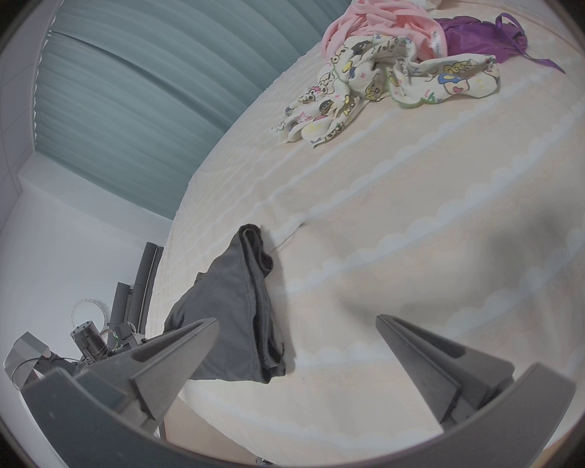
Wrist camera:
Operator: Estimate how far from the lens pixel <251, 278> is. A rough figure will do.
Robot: Roughly 20 cm
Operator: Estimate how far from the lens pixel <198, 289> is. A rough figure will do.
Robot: Roughly 29 cm
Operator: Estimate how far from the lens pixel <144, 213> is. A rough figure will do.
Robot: Roughly 199 cm
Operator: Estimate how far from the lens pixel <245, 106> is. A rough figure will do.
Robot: Roughly 122 cm
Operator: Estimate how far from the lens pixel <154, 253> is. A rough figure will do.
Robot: Roughly 197 cm
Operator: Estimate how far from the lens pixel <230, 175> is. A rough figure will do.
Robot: Roughly 51 cm
